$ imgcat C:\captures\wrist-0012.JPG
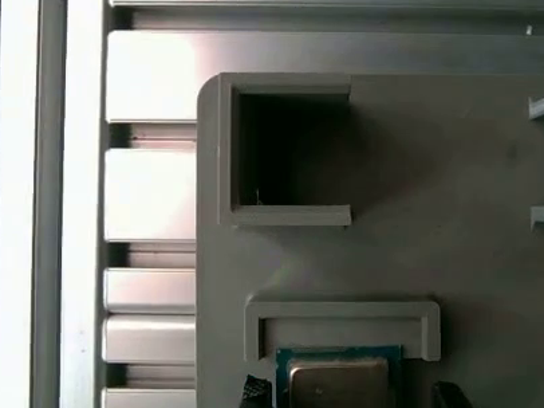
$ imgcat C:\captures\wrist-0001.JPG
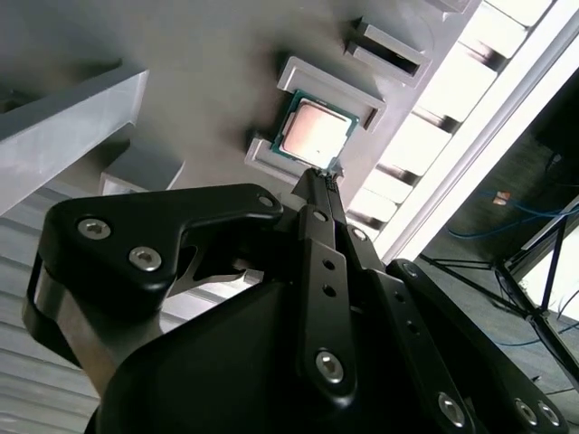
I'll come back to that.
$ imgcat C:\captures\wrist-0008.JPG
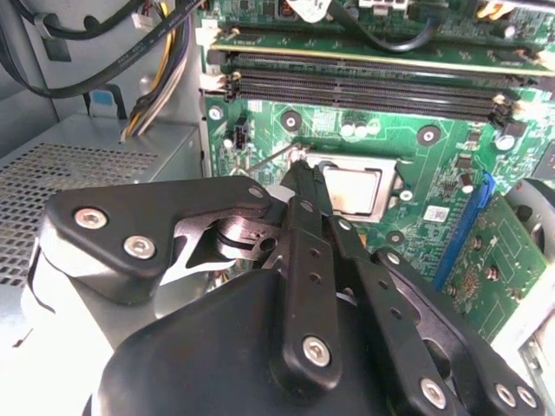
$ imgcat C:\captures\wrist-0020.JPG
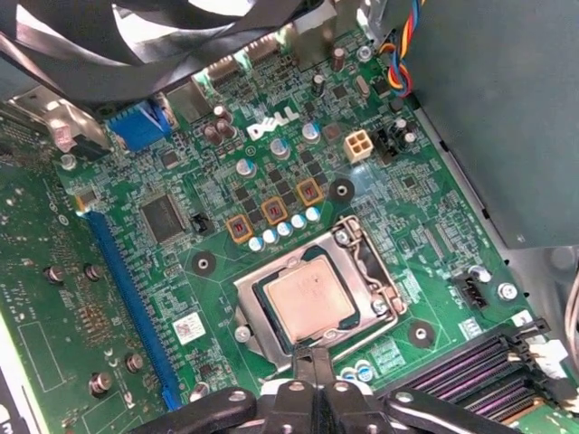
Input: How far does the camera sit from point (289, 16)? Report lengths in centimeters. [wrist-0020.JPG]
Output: 13
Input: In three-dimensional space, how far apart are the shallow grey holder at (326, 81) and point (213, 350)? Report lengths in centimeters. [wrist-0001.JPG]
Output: 16
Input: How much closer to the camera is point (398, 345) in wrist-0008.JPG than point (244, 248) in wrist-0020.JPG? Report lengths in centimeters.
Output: 10
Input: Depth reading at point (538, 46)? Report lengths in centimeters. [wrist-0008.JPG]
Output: 15
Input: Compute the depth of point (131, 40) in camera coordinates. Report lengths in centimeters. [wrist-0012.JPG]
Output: 18
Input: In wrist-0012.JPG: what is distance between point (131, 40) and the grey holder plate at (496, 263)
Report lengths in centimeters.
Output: 14
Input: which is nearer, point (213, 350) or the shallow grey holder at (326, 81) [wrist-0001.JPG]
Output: point (213, 350)
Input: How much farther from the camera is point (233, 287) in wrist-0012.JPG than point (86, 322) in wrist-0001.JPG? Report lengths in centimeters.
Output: 10
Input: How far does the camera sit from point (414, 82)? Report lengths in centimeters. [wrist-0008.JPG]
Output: 17
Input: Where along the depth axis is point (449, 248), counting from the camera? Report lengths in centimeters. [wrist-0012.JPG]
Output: 17
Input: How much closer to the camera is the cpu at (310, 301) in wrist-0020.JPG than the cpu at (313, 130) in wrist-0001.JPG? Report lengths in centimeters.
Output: 3
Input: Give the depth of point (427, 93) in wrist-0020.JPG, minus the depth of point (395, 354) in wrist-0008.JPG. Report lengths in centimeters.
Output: 10
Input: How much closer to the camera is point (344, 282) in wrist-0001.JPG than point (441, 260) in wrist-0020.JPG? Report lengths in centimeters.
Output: 8
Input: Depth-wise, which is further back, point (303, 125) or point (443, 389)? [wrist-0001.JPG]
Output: point (303, 125)
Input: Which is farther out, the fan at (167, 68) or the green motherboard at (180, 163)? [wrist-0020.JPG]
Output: green motherboard
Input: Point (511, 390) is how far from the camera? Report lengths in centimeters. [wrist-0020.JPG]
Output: 15
